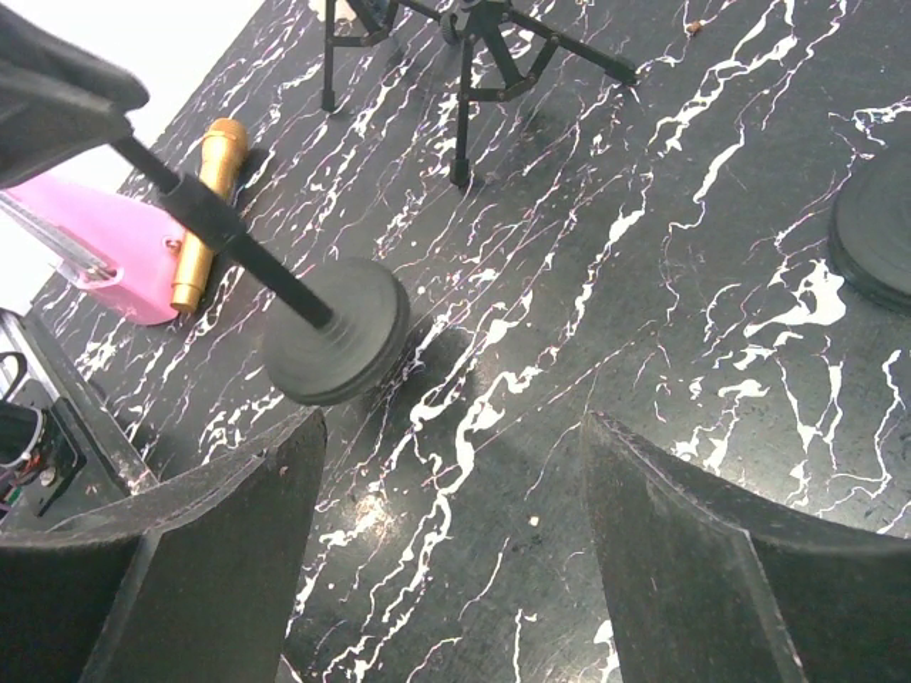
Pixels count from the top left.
Operator: How far left/right must the TCP travel to sit in line with the tripod at (x=470, y=22)?
Robot: 1cm right
Operator: How far must the end effector move forward until its tips are level with the tripod at (x=470, y=22)?
Robot: Around 35cm
